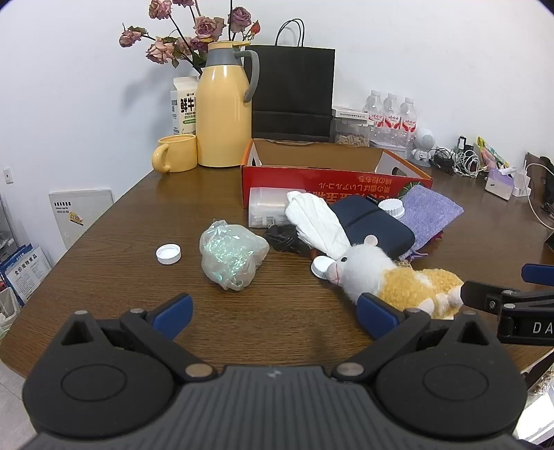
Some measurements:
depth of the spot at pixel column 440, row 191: 55.1 cm.
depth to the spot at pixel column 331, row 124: 69.5 cm.
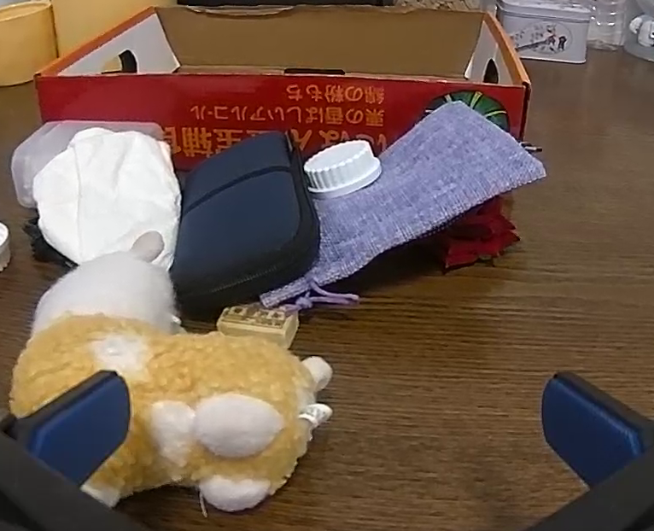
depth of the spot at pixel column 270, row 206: 29.2 cm.
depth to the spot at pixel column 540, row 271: 32.0 cm.
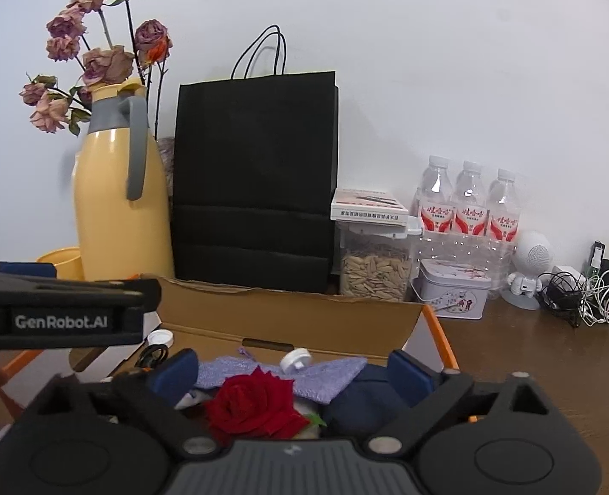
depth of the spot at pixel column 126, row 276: 35.7 cm.
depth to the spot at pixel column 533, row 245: 43.4 cm.
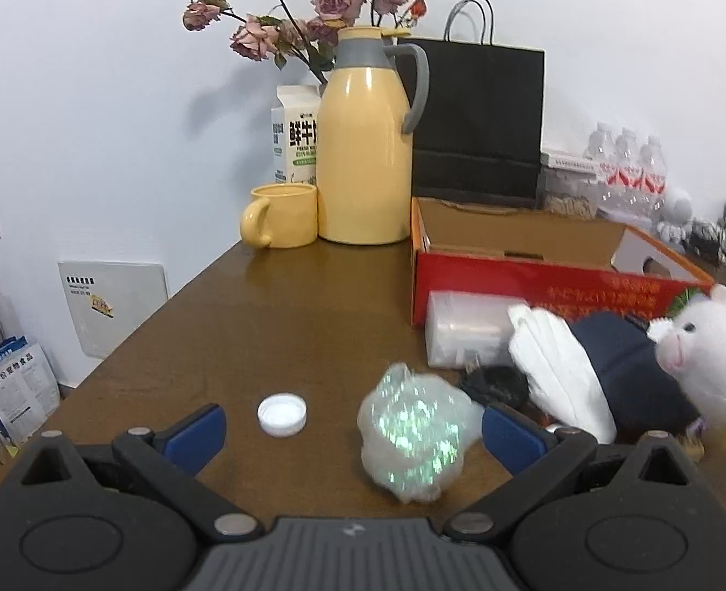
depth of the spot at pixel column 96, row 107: 76.8 cm.
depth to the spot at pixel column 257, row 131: 76.4 cm.
